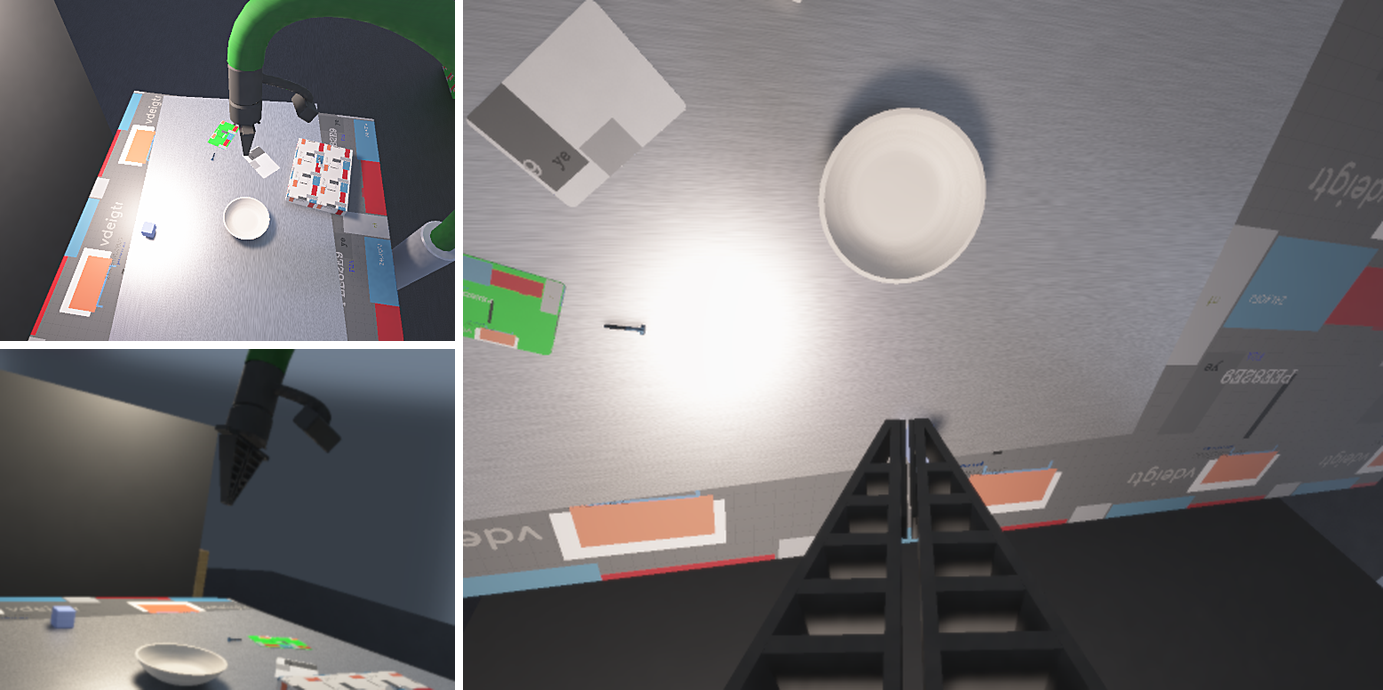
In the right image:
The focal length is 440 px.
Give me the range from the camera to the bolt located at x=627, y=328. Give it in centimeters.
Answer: 27.1 centimeters.
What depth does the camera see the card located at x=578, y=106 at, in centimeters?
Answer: 21.1 centimeters.
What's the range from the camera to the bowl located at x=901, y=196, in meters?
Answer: 0.279 meters.
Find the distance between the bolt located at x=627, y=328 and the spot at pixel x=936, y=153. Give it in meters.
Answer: 0.222 meters.
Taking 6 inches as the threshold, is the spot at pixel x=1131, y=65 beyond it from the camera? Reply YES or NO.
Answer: YES.
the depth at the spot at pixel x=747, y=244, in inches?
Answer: 10.6 inches.
